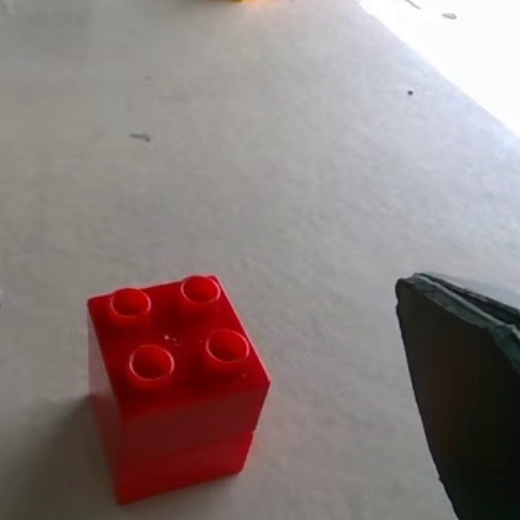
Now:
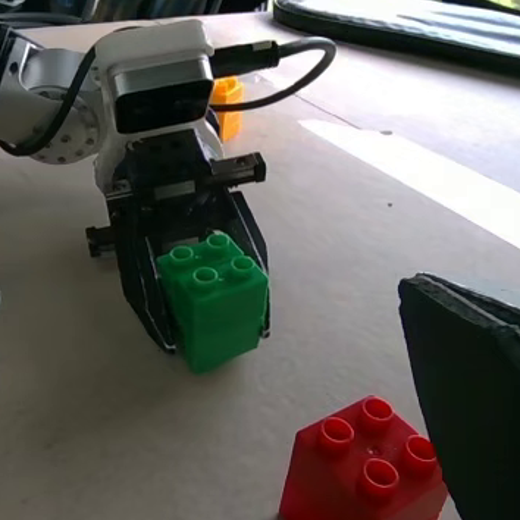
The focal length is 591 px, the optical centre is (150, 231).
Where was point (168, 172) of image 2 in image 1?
moved
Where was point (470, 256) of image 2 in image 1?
[482, 162]
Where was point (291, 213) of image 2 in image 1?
[281, 84]
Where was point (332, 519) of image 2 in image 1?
[108, 409]
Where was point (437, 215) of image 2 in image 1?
[463, 111]
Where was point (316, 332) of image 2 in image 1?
[240, 212]
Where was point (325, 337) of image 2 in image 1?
[248, 219]
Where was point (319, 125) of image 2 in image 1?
out of view
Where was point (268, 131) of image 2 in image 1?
out of view
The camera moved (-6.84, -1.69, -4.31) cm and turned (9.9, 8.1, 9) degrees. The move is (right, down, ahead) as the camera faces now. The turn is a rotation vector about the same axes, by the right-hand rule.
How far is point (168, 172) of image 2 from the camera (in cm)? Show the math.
Same point in image 1: it moved, so can't triangulate
Estimated depth ≈ 27.0 cm
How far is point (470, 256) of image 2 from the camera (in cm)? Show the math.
Same point in image 1: (482, 162)
Lens distortion: small
With the camera's turn undone = (482, 162) rotated by (-9.9, -8.1, -9) degrees = (371, 224)
Disparity in x = 371 - 470 = -99 px
Pixels from centre = 371 - 150 = 221 px
Depth = (focal length · move right - pixels from centre · move ahead) / disparity = (591 · (-6.84) - 221 · (-4.31)) / (-99) = (-4042.44 - (-952.51)) / (-99) = -3089.93 / (-99) = 31.2 cm
